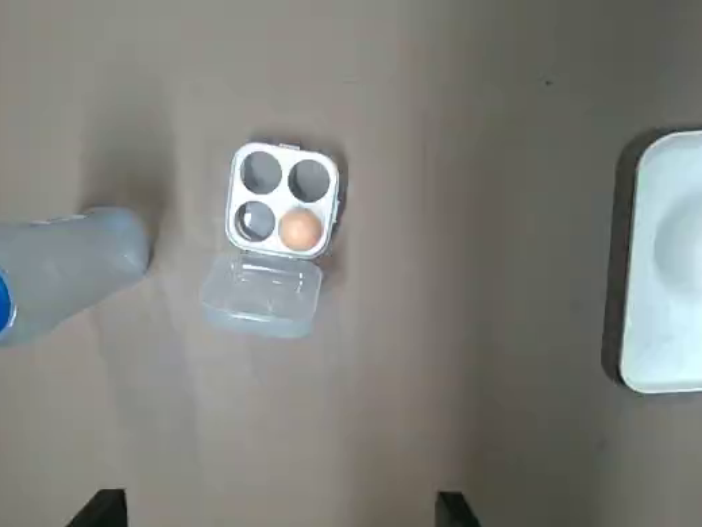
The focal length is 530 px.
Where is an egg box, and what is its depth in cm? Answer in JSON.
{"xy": [261, 291], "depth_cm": 47.6}
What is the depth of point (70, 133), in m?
0.531
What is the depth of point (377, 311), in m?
0.566
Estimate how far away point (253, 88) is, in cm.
51.1
